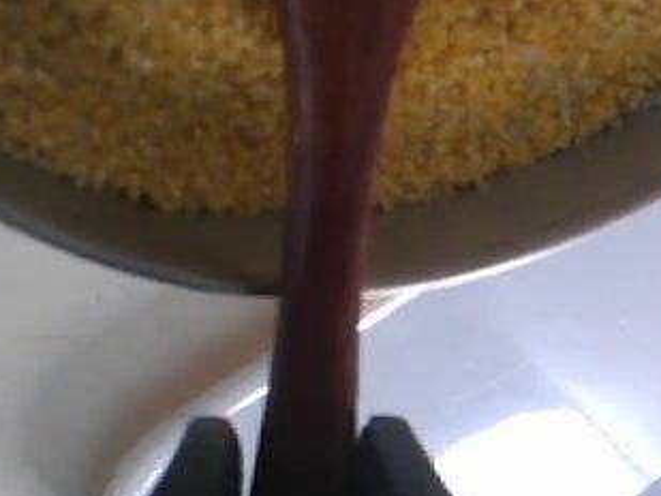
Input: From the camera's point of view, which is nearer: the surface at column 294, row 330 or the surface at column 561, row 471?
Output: The surface at column 294, row 330, it seems.
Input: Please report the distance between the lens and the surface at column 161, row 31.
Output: The surface at column 161, row 31 sits about 9.6 cm away.
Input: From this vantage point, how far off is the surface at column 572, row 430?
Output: It's roughly 30.0 cm from the lens.
